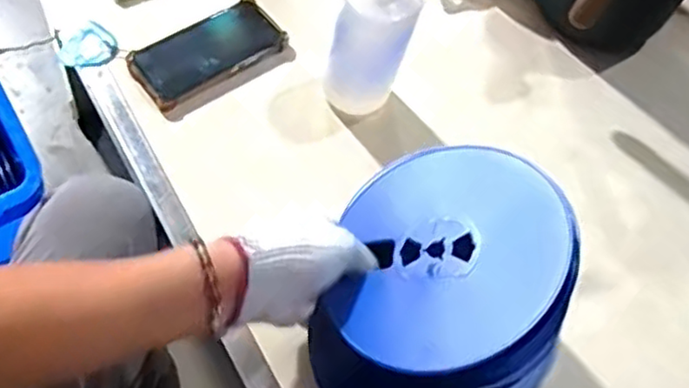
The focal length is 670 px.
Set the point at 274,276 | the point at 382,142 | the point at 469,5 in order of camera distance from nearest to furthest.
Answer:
1. the point at 274,276
2. the point at 382,142
3. the point at 469,5

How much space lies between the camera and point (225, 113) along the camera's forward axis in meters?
0.674

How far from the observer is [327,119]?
2.249 ft

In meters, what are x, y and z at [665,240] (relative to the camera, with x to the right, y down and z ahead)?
(0.300, 0.045, 0.678)

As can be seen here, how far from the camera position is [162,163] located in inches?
24.64

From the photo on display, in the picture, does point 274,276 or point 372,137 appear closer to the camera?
point 274,276

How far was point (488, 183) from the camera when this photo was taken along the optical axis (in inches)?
18.97

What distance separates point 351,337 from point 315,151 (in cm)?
24.7

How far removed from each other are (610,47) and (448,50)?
0.622 ft

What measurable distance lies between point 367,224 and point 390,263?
0.040 m

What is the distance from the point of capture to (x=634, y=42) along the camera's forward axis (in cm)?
80.0

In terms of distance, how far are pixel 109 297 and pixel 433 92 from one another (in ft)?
1.394

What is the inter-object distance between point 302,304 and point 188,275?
0.092 meters

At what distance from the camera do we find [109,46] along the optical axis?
2.217 feet

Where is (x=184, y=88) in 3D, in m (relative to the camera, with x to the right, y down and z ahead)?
(-0.167, -0.109, 0.673)

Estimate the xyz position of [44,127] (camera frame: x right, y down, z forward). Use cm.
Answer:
(-54.8, -12.1, 115.3)

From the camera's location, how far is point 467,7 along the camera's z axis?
0.797 meters

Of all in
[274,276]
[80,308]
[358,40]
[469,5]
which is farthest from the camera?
[469,5]

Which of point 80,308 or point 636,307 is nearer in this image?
point 80,308

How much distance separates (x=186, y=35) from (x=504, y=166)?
39.0 cm

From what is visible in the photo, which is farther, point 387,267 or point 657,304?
point 657,304

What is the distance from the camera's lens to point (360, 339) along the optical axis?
0.465m

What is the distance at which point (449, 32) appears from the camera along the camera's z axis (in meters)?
0.765
